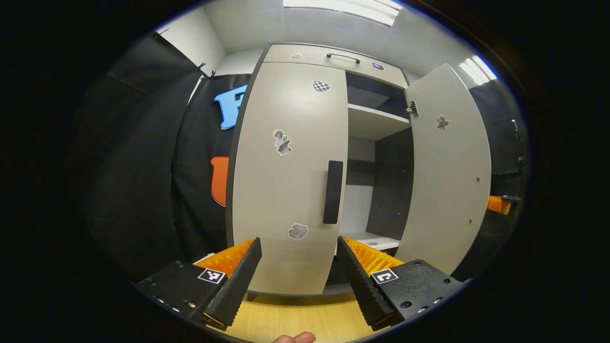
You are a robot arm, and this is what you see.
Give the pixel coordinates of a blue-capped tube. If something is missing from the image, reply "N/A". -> N/A
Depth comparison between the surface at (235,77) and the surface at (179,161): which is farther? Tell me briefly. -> I think the surface at (235,77).
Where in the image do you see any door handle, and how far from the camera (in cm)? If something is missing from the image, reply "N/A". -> (333,192), 29 cm
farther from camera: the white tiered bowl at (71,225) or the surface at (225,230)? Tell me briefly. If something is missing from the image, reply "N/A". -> N/A
